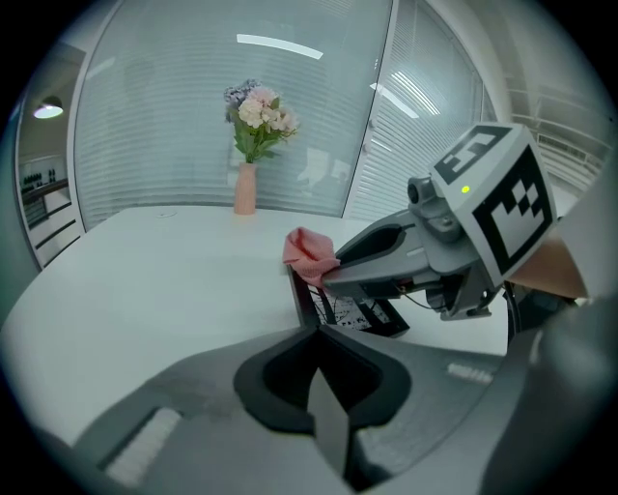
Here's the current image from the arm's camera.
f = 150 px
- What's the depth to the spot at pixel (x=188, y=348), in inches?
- 3.1 inches.
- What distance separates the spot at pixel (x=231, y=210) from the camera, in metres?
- 0.374 metres.
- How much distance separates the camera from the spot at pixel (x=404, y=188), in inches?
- 23.6 inches.
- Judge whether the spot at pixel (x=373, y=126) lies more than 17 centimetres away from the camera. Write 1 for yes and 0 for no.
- 1
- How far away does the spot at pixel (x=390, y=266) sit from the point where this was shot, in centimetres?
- 10.0 centimetres.
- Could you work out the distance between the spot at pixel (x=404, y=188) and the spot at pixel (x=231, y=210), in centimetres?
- 73.1 centimetres.
